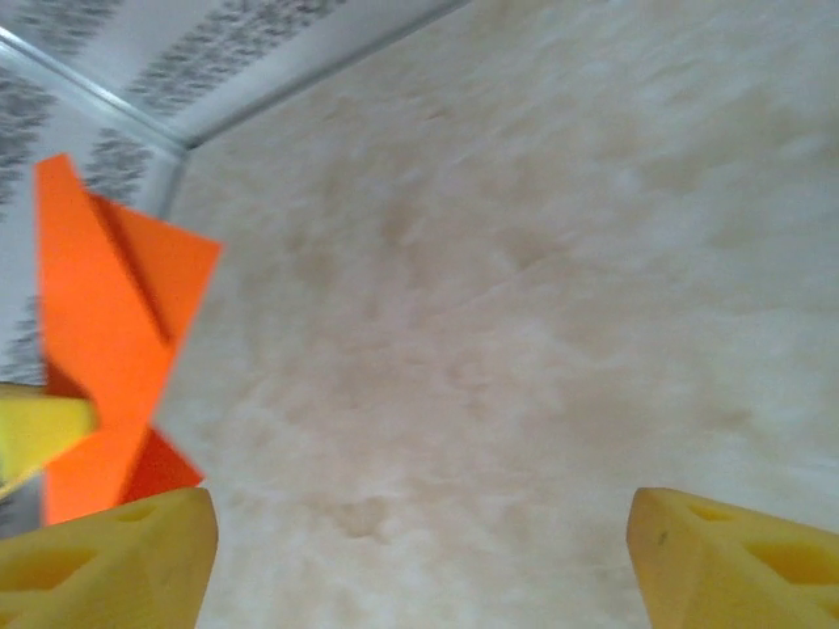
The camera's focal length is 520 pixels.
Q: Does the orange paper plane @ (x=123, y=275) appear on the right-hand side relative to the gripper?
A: No.
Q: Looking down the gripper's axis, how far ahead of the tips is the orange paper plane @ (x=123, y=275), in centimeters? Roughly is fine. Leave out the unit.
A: 14
